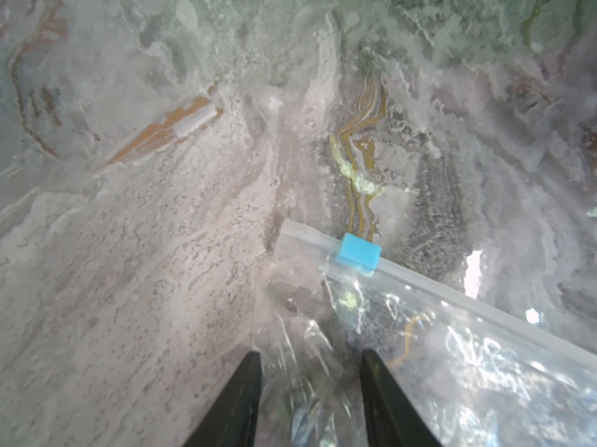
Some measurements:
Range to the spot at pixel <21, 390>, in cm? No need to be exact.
The depth of the spot at pixel <21, 390> is 11 cm.

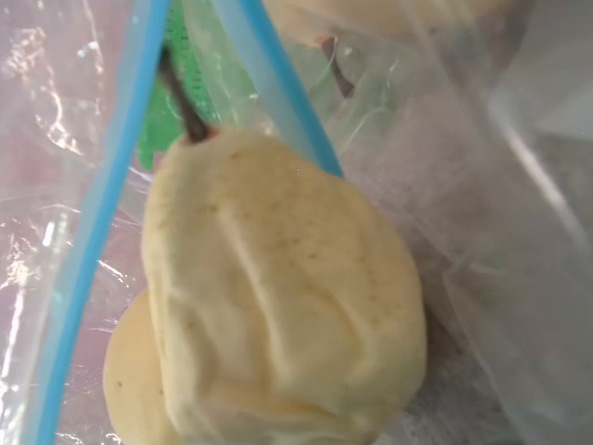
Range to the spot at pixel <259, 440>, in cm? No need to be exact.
The depth of the spot at pixel <259, 440> is 8 cm.

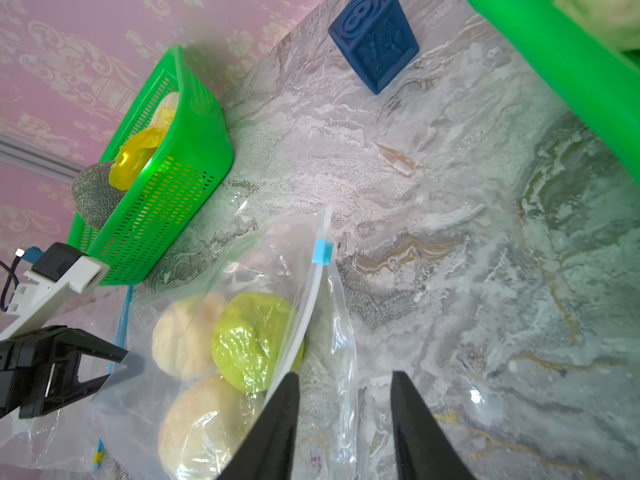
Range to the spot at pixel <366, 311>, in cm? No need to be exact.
The depth of the spot at pixel <366, 311> is 21 cm.

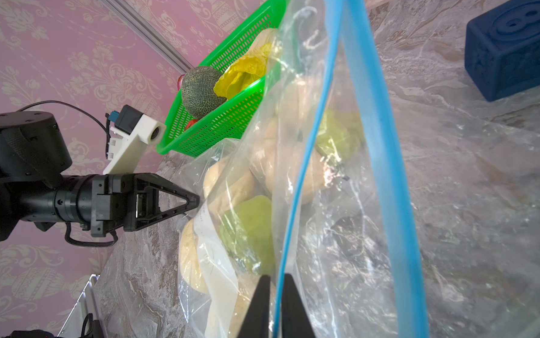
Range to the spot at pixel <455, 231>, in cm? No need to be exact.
The depth of the spot at pixel <455, 231> is 17 cm.

